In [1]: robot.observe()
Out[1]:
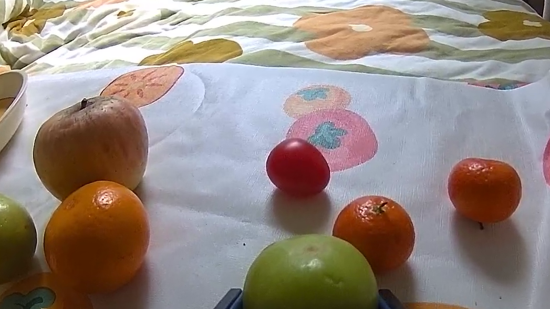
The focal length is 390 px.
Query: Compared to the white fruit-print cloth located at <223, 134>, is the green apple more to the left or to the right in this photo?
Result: Right
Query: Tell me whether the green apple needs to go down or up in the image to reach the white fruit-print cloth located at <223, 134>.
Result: Up
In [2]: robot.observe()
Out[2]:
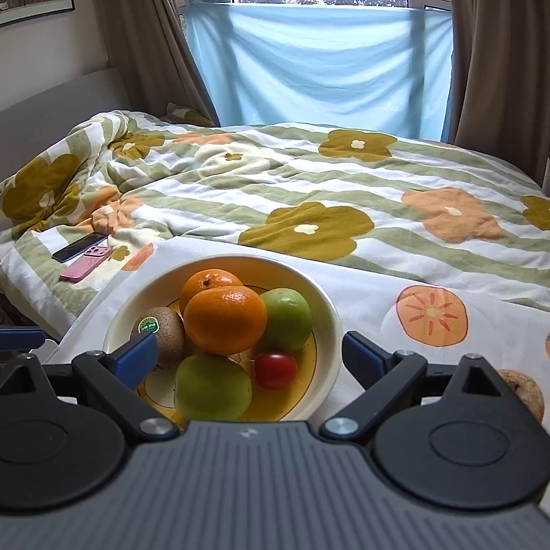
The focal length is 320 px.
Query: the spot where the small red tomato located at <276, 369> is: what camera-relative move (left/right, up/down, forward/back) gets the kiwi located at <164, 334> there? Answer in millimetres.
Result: 88 mm right, 20 mm down, 21 mm back
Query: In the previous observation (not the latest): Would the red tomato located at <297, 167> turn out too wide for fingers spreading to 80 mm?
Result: No
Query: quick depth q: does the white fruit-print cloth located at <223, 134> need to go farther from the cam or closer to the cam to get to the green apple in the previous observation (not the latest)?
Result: Closer
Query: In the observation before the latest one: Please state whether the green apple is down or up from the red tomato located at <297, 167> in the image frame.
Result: Down
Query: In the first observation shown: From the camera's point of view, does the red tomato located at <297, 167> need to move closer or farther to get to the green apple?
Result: Closer
